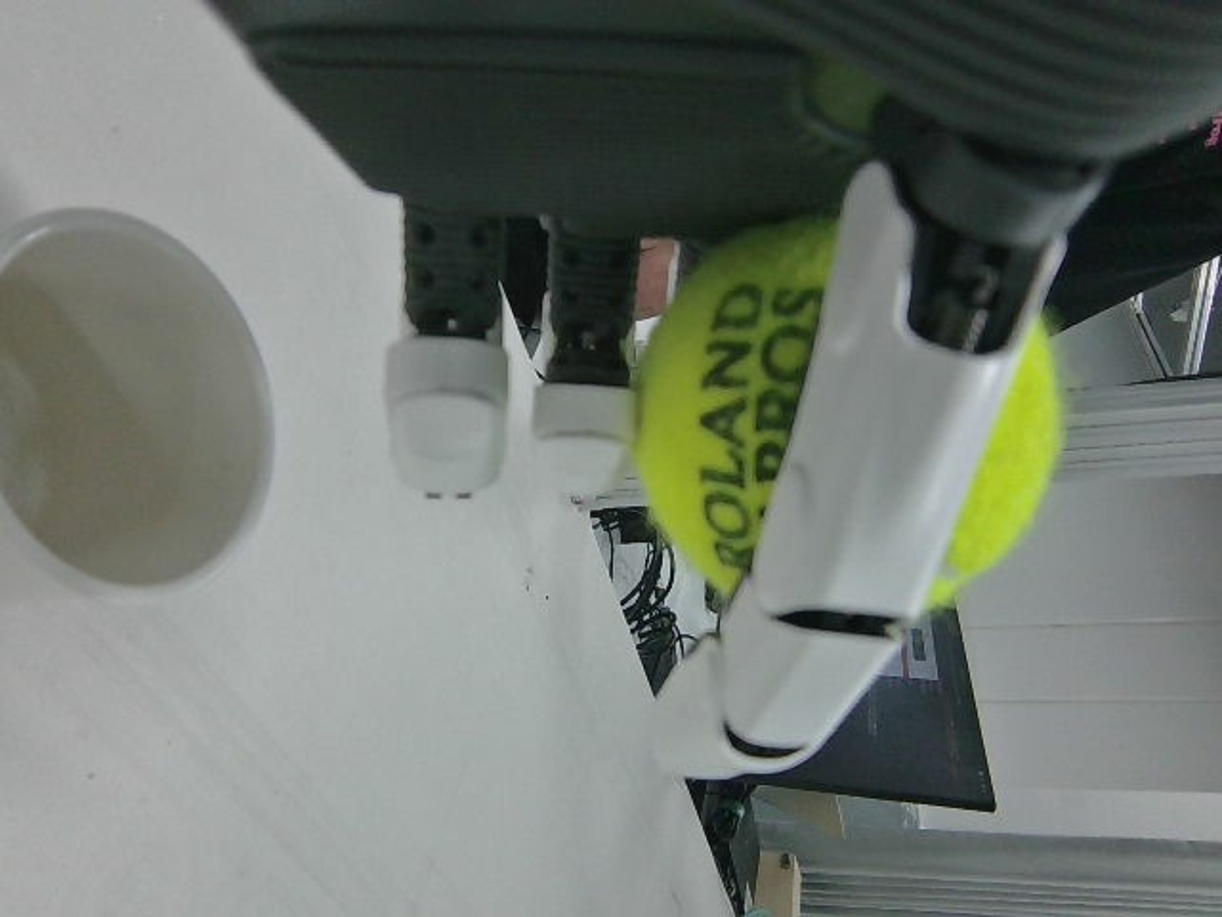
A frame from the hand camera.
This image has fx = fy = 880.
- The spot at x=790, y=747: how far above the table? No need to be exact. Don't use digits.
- Twenty-five centimetres.
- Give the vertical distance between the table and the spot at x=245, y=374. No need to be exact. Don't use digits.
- Nine centimetres.
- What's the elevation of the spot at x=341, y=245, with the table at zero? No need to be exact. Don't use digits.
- Zero centimetres.
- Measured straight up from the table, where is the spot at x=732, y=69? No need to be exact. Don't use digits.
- Twenty-five centimetres.
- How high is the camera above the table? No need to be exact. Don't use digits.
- Twenty-six centimetres.
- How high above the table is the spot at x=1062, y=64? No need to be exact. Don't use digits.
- Twenty-eight centimetres.
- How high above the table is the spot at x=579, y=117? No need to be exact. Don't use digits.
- Twenty-four centimetres.
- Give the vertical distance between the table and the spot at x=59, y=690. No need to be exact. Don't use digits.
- Zero centimetres.
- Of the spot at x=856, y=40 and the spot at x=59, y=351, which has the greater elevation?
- The spot at x=856, y=40.
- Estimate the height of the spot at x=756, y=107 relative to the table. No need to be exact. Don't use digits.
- Twenty-five centimetres.
